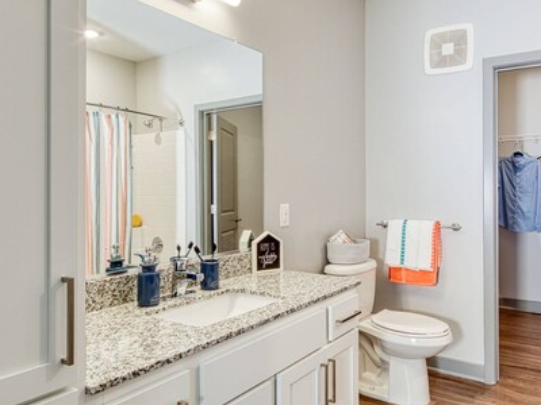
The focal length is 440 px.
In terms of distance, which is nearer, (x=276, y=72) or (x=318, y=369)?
(x=318, y=369)

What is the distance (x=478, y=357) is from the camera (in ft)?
8.69

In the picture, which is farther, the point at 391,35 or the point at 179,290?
the point at 391,35

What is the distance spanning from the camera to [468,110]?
2.63m

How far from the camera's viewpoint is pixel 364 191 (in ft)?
10.2

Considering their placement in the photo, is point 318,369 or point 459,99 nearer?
point 318,369

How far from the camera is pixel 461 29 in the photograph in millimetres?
2645

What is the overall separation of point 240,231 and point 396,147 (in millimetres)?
1405

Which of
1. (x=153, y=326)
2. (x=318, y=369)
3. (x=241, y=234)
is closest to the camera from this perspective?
(x=153, y=326)

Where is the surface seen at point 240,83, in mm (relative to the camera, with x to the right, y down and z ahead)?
(-136, -568, 2116)

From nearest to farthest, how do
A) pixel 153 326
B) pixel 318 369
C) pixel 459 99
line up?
pixel 153 326 → pixel 318 369 → pixel 459 99

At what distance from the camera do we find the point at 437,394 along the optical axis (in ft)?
8.25

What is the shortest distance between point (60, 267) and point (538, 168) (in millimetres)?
3961

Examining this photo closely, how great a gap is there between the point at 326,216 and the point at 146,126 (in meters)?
1.29

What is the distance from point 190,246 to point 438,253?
1.61 meters

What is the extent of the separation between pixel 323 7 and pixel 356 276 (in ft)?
5.42

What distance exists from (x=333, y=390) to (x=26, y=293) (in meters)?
1.24

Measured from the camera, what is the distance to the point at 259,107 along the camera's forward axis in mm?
2205

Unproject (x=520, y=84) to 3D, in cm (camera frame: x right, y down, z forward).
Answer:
(233, -111, 382)

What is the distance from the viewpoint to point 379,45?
303 cm

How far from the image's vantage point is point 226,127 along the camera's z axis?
2.07 meters

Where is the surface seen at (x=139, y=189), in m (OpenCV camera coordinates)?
(-0.48, -0.05, 1.74)

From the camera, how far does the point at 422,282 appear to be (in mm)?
2700
